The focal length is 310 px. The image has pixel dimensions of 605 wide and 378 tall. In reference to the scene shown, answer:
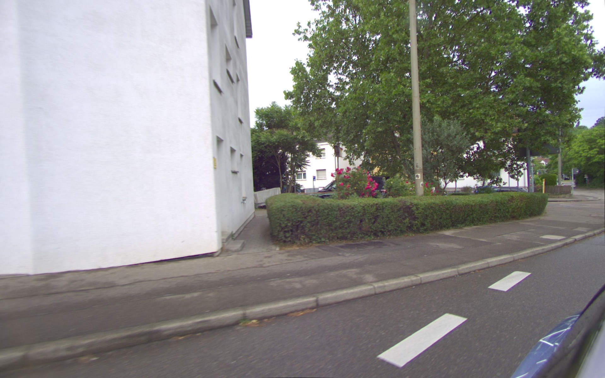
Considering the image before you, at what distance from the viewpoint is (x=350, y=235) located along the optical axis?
26.5ft

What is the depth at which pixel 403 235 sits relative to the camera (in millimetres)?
8836

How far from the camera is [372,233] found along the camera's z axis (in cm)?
844

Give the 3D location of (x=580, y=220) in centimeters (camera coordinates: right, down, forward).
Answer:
(1098, 133, 1216)

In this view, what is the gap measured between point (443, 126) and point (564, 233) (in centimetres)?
565

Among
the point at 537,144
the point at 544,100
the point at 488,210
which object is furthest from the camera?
the point at 544,100

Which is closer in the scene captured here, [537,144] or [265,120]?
[537,144]

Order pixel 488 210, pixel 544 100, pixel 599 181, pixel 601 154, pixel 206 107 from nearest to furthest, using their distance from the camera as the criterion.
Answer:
pixel 206 107 → pixel 488 210 → pixel 544 100 → pixel 601 154 → pixel 599 181

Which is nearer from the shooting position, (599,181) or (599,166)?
(599,166)

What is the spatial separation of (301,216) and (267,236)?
2.09 metres

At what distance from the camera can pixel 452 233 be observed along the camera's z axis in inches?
368

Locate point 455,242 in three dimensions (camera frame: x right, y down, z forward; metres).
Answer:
(3.94, 1.37, 7.86)

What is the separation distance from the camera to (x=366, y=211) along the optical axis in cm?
809

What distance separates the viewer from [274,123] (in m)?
29.1

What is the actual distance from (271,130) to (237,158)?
59.8ft

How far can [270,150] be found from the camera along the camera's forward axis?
30235mm

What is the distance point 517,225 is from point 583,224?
2.77 m

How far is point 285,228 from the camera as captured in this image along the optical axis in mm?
7269

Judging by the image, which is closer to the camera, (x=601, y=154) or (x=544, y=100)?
(x=544, y=100)

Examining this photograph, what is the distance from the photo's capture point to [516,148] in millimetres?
19736

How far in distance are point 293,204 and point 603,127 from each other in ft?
281

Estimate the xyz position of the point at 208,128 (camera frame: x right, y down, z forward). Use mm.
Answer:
(-1835, -1101, 6345)

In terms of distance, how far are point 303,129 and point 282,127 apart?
670 centimetres
